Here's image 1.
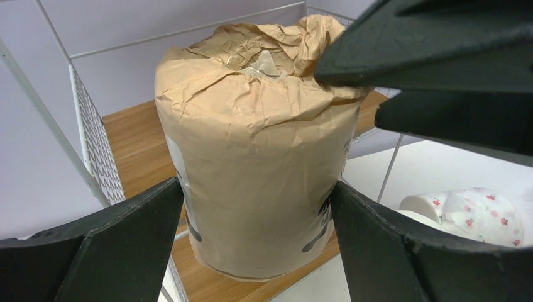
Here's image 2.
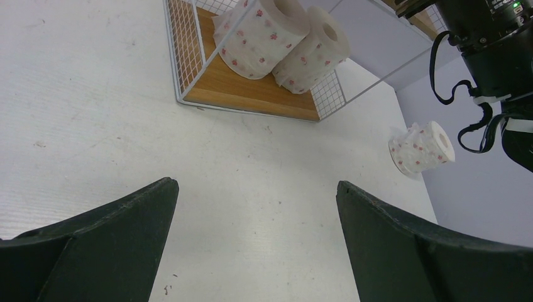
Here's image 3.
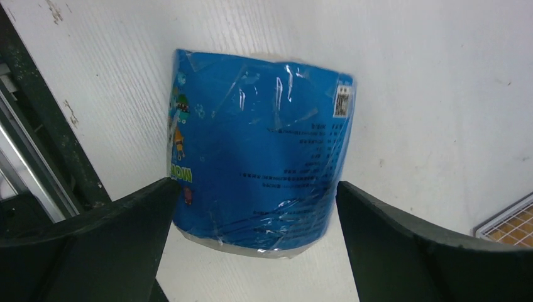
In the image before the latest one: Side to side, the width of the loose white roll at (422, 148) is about 14.8 centimetres.
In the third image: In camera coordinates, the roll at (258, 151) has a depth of 12.6 centimetres.
